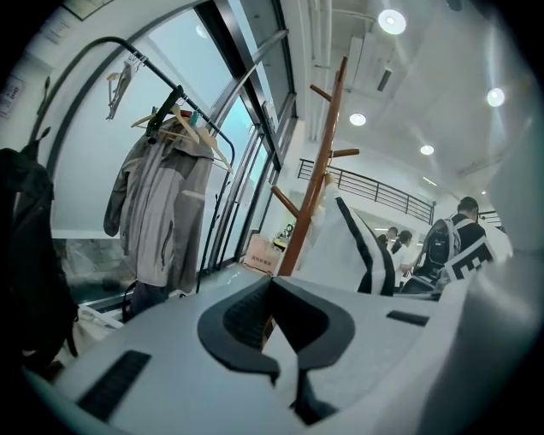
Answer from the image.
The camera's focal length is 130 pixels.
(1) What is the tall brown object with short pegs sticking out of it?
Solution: A coat stand
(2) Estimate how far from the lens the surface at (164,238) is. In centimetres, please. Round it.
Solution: 48 cm
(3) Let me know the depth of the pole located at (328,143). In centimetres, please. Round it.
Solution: 28 cm
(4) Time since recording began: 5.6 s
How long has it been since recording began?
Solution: It has been 5.6 s since recording began.
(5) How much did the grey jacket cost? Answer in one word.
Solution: Unknown
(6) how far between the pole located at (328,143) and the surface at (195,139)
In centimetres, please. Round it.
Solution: 47 cm
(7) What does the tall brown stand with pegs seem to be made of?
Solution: Wood
